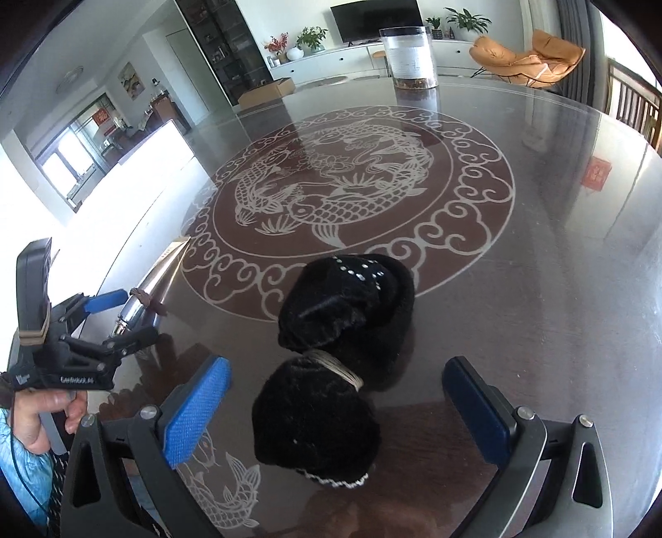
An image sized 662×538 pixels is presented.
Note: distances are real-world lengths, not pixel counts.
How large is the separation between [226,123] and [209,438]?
2.117 feet

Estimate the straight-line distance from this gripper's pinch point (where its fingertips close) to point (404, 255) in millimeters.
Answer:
73

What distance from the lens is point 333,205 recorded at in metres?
0.199

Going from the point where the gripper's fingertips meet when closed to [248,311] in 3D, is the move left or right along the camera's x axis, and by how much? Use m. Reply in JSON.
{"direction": "left", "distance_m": 0.060}

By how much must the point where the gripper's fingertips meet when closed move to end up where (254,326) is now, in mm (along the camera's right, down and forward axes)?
(-54, -9, 30)

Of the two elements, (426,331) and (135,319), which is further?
(135,319)

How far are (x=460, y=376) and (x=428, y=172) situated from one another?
168mm

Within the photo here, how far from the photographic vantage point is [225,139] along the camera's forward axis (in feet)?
1.346

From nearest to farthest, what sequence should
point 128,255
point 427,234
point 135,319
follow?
point 427,234 < point 135,319 < point 128,255

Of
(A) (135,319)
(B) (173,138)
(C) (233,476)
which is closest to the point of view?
(C) (233,476)

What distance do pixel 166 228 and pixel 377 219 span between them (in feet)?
0.916

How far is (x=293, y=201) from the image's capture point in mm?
216

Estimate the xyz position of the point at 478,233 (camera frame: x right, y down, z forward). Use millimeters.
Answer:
(95, -34, 147)

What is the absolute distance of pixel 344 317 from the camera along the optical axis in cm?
9.1

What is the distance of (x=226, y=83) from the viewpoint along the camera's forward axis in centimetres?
244.7

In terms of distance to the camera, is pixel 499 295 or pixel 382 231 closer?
pixel 499 295

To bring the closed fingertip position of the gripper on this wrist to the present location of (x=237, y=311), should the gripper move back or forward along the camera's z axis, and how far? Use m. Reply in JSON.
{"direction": "forward", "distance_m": 0.040}

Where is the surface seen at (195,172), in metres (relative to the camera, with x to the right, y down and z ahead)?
(-0.241, -0.192, 0.360)

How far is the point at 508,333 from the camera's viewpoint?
111 mm

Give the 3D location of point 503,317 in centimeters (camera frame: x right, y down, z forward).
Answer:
(9.1, 1.8, 11.6)

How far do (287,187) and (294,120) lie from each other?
20.6cm

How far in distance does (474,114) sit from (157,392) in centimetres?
44.6

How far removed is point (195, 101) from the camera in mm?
3073

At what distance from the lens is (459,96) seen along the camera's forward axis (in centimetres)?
27.3

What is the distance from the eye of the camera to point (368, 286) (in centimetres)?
9.3

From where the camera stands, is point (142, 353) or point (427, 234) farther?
point (142, 353)

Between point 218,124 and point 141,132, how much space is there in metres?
4.208
